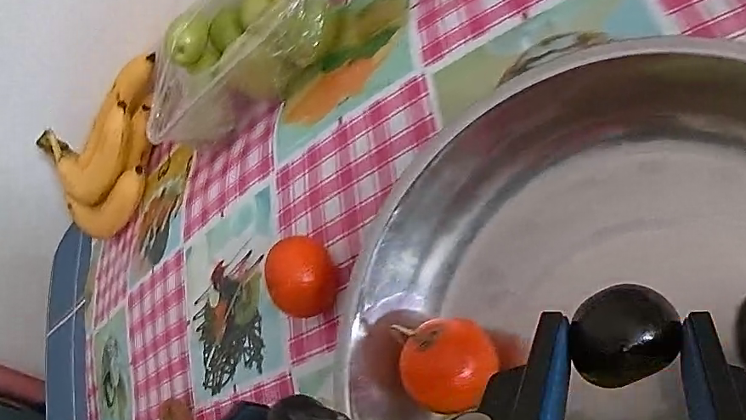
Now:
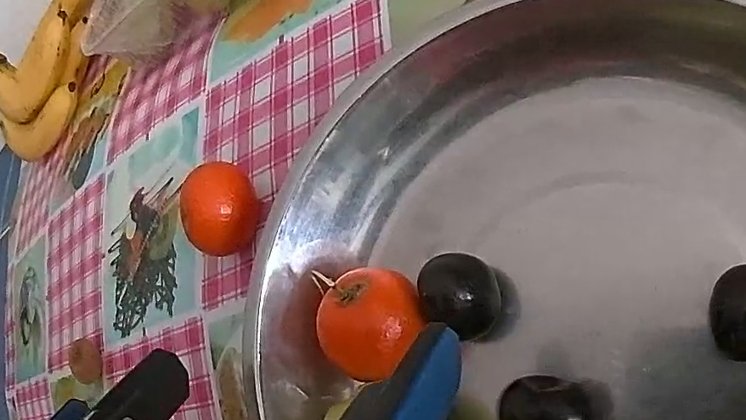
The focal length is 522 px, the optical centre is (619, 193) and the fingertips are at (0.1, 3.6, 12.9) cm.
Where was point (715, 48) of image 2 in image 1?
[722, 100]
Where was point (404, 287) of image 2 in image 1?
[475, 332]
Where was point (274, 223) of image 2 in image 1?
[356, 285]
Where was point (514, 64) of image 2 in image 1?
[550, 132]
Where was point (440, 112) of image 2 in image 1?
[492, 180]
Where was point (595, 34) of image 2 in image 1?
[616, 99]
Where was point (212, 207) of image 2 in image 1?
[295, 275]
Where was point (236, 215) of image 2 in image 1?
[318, 281]
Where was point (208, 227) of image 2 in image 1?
[293, 293]
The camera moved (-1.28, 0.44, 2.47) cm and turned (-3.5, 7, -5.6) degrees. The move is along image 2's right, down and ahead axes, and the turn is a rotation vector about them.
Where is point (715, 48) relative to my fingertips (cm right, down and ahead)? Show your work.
In image 1: (722, 100)
Lens distortion: small
With the camera's turn undone = (722, 100) rotated by (3.5, -7, 5.6) degrees = (668, 76)
Parallax in x = 668 - 715 = -47 px
Pixels from centre = 668 - 619 = 49 px
Depth = (focal length * move right - pixels from centre * move ahead) / parallax = (522 * (-1.28) - 49 * 2.47) / (-47) = (-668.16 - 121.03) / (-47) = -789.19 / (-47) = 16.8 cm
Right of the camera ~ 3.2 cm
Down from the camera ~ -4.9 cm
From the fingertips = (right, down, depth) - fingertips = (3.2, -4.9, 16.8) - (0.1, 3.6, 12.9) = (3.1, -8.5, 3.9) cm
If I closed now, would that point be between the fingertips? no
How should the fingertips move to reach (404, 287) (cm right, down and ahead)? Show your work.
In image 1: (475, 332)
Lens distortion: too large to triangulate
Depth by eye ~ 14.6 cm
Right of the camera ~ -6.5 cm
Down from the camera ~ 2.8 cm
From the fingertips = (right, down, depth) - fingertips = (-6.5, 2.8, 14.6) - (0.1, 3.6, 12.9) = (-6.6, -0.8, 1.7) cm
If I closed now, would that point be between the fingertips? no
